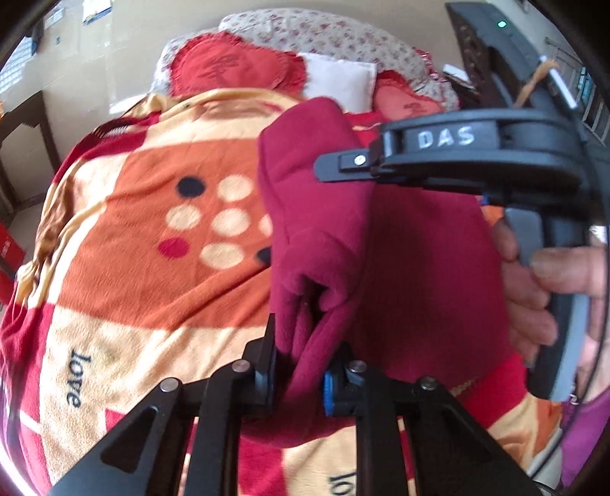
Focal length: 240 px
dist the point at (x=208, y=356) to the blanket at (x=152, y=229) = 0.143 m
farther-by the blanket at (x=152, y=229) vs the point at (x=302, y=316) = 0.125 m
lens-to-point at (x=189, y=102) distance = 0.323 m
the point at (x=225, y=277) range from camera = 0.205 m
